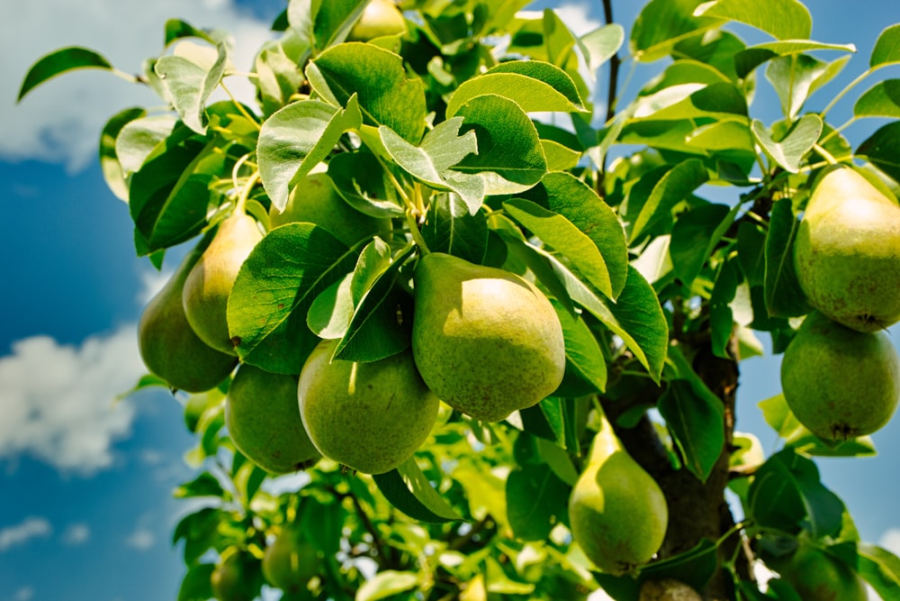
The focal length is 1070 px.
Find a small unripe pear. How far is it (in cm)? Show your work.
Position in the image: (484, 337)
Edge pixels: (419, 259), (538, 400)
Span in pixels = √((538 - 419)² + (400 - 259)²) = 185 px
Physical span ≈ 7.7 cm
Depth = focal length × physical span / span in pixels = 1070 × 7.7 / 185 = 44.5 cm
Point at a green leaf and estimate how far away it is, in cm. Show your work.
Position in the image: (283, 295)
Edge pixels: (251, 363), (314, 226)
Span in pixels = √((314 - 251)² + (363 - 226)²) = 151 px
Physical span ≈ 6.9 cm
Depth = focal length × physical span / span in pixels = 1070 × 6.9 / 151 = 48.9 cm
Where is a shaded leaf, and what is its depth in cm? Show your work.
Position in the image: (60, 66)
Edge pixels: (22, 82), (101, 54)
Span in pixels = √((101 - 22)² + (82 - 54)²) = 84 px
Physical span ≈ 5.5 cm
Depth = focal length × physical span / span in pixels = 1070 × 5.5 / 84 = 70.1 cm
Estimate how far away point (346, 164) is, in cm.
51.1
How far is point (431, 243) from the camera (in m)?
0.501
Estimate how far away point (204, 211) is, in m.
0.599
